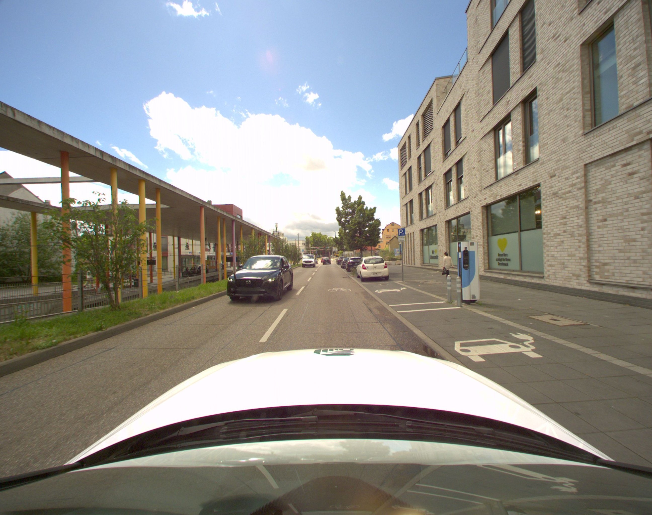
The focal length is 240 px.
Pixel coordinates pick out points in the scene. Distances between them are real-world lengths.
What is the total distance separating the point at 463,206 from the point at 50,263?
48.0m

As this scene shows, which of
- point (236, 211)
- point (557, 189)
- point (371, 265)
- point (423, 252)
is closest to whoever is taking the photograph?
point (557, 189)

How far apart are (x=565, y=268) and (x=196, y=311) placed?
37.1ft

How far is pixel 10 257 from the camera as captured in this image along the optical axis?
2598 centimetres

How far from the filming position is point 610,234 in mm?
6292

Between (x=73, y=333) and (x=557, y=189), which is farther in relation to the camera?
(x=557, y=189)

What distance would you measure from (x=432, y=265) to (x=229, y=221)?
65.0ft

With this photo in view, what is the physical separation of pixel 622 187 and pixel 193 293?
12906mm

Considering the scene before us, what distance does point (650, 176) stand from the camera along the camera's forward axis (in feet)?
17.8

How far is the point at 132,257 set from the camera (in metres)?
6.70

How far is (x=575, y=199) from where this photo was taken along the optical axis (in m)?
7.20

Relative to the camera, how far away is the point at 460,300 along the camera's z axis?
23.0 ft

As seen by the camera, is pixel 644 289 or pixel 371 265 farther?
pixel 371 265

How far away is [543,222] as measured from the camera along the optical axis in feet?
27.6

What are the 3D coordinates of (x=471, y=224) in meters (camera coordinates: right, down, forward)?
(7.82, -1.74, 13.54)

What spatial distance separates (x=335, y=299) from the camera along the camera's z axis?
8.78m

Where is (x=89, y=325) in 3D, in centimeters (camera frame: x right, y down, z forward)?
(-490, 138, 496)

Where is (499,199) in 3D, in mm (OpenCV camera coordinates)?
(7569, -2529, 10944)

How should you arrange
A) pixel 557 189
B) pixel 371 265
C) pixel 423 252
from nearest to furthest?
pixel 557 189
pixel 371 265
pixel 423 252

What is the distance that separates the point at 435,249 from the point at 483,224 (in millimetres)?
7911

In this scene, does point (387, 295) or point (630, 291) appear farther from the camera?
point (387, 295)

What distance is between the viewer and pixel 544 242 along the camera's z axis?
837 centimetres

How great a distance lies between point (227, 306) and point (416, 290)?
23.8ft
